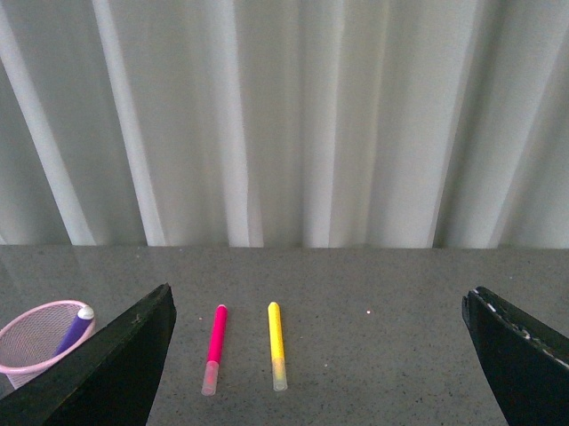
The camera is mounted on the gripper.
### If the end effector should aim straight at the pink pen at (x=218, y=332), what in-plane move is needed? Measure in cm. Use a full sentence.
The alignment correction needed for the pink pen at (x=218, y=332) in the gripper frame is 9.7 cm to the left and 29.5 cm down.

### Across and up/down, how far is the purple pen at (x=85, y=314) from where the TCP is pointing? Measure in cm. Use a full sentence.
The in-plane displacement between the gripper axis and the purple pen at (x=85, y=314) amounts to 21.0 cm to the left and 19.4 cm down.

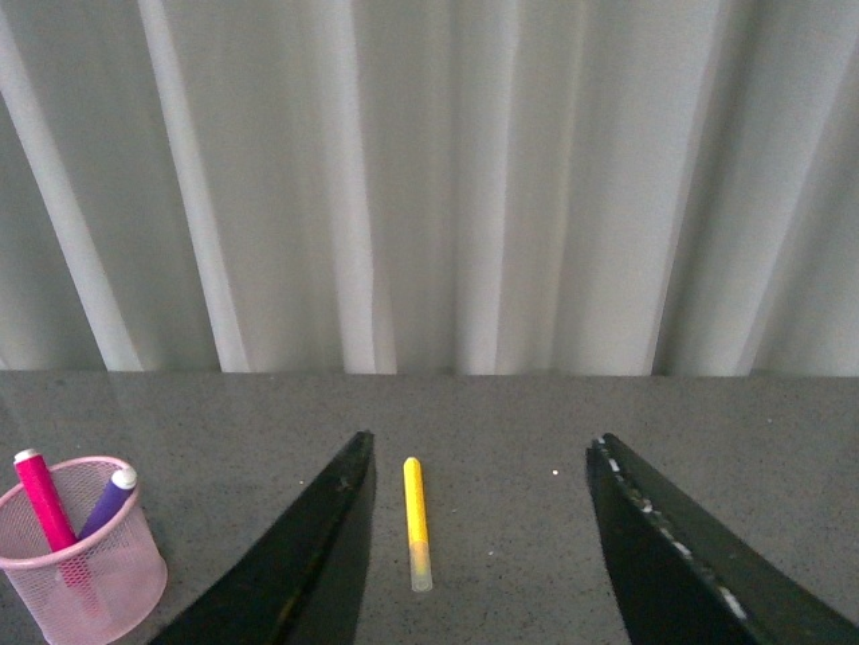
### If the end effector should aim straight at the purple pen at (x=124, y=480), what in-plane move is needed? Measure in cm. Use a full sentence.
The alignment correction needed for the purple pen at (x=124, y=480) in the gripper frame is 20.2 cm to the left and 18.1 cm down.

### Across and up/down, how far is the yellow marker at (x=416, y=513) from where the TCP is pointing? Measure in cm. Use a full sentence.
The in-plane displacement between the gripper axis and the yellow marker at (x=416, y=513) amounts to 2.0 cm to the left and 29.1 cm down.

